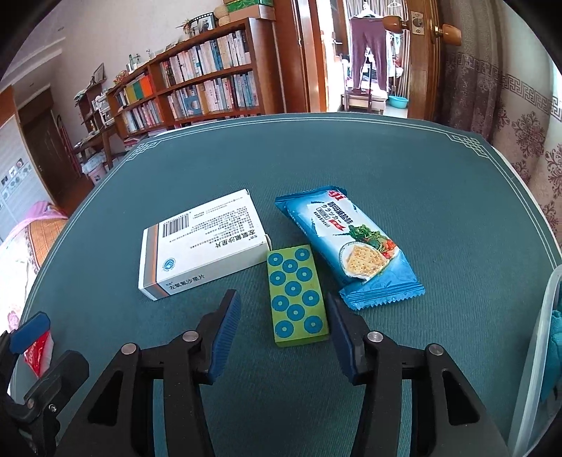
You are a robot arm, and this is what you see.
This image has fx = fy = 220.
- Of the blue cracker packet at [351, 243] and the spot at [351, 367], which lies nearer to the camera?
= spot at [351, 367]
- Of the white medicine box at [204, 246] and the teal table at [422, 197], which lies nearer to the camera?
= white medicine box
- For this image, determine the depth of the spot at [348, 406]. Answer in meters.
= 0.085
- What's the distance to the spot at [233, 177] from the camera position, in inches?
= 9.1
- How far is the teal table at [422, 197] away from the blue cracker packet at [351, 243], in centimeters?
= 11.1
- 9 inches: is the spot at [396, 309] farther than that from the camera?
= no
